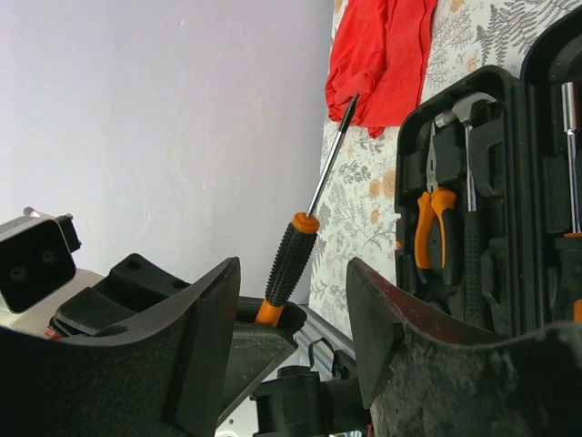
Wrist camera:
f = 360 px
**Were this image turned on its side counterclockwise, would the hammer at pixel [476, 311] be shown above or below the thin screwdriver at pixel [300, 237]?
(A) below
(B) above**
B

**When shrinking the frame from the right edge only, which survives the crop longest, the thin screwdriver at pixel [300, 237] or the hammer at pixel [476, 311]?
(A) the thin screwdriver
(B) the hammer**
A

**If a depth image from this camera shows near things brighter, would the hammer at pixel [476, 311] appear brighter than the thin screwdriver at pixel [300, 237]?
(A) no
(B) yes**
A

